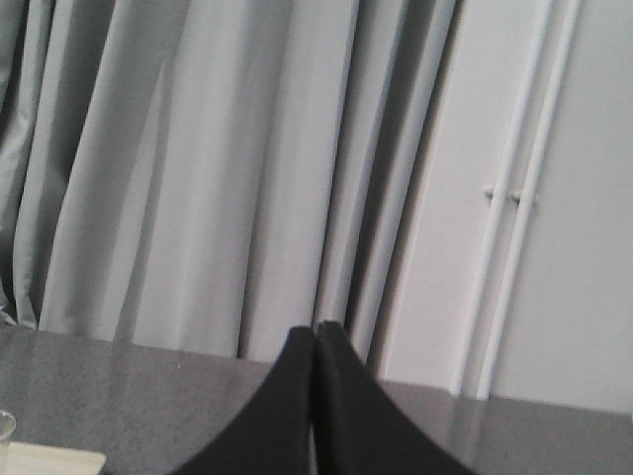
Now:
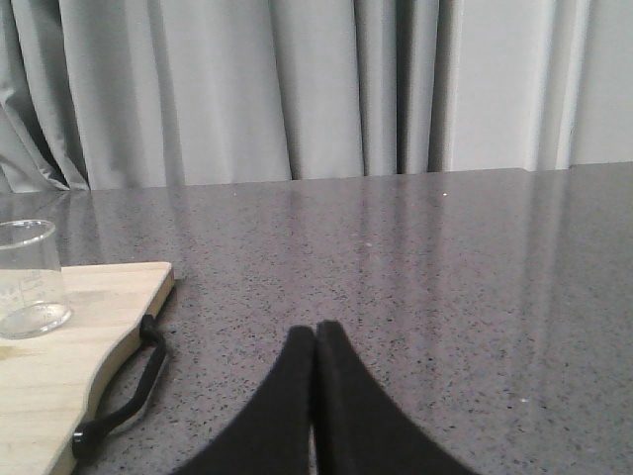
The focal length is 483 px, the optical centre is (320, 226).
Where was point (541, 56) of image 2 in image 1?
[472, 297]
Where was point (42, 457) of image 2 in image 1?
out of view
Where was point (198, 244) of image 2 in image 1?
[133, 428]
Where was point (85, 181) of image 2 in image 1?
[35, 321]
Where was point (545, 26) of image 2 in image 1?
[477, 274]
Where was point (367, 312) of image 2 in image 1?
out of view
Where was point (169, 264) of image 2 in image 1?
[104, 458]
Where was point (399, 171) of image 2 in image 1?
hidden
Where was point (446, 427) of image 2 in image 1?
out of view
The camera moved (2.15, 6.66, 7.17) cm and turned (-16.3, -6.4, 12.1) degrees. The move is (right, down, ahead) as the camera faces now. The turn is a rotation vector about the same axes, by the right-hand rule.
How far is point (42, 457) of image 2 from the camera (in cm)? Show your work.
Same point in image 1: out of view, so can't triangulate
Depth: about 20.5 cm
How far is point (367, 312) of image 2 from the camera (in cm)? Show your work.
Same point in image 1: out of view, so can't triangulate
Depth: about 34.7 cm
